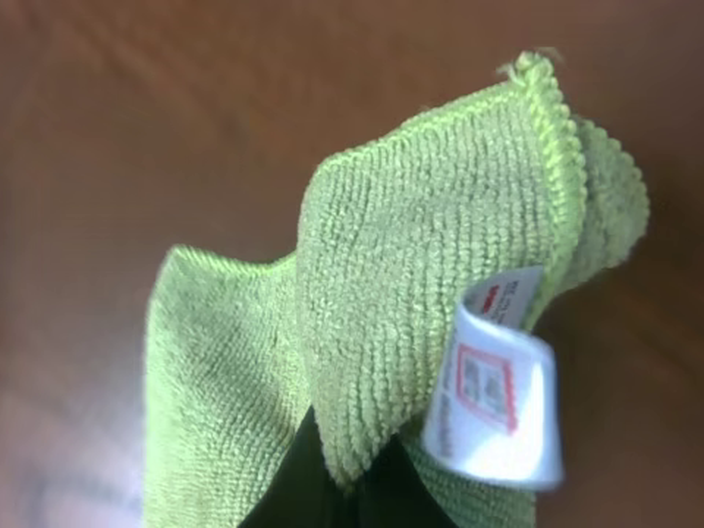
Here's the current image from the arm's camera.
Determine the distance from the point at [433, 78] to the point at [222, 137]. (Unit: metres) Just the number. 0.124
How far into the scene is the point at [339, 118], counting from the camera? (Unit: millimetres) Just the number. 266
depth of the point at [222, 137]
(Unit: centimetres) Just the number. 27.3
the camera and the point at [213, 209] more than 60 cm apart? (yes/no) no
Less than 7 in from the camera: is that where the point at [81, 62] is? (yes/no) no
